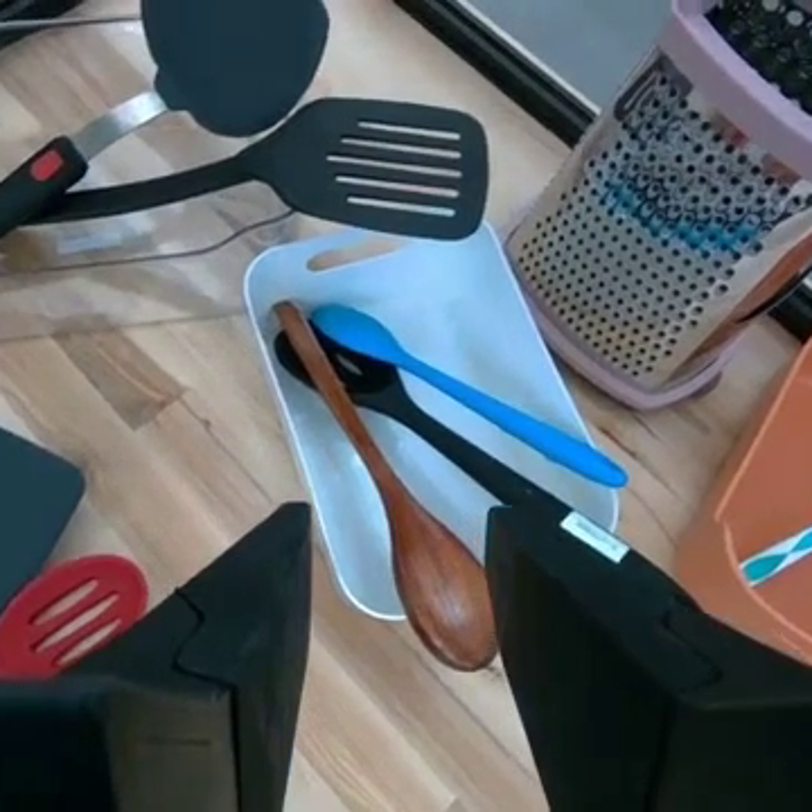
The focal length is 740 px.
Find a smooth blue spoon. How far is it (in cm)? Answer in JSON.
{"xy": [343, 323], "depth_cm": 42.3}
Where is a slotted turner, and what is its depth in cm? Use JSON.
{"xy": [373, 165], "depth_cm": 36.1}
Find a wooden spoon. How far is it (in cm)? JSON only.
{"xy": [434, 565], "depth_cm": 32.1}
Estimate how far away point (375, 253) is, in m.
0.419
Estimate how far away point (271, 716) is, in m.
0.075
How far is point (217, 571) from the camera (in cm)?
8.0
